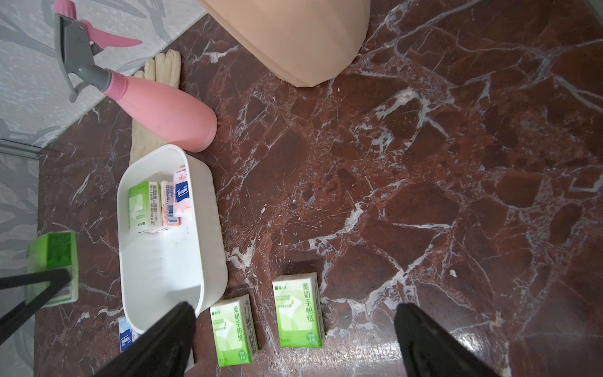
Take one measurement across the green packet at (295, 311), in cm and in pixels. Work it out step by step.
Physical size ≈ 5.5 cm
Edge pixels: (276, 314), (320, 309)
Size in the image = √((320 - 276)² + (314 - 309)²) = 44 px
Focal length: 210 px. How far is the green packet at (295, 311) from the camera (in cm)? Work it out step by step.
Distance from the camera = focal length · physical size / size in the image = 210 · 5.5 / 44 = 26.2 cm
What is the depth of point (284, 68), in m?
0.264
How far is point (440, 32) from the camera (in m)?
0.260
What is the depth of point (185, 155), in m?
0.309
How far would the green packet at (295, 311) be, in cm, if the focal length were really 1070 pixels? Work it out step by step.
Distance from the camera = focal length · physical size / size in the image = 1070 · 5.5 / 44 = 133.8 cm
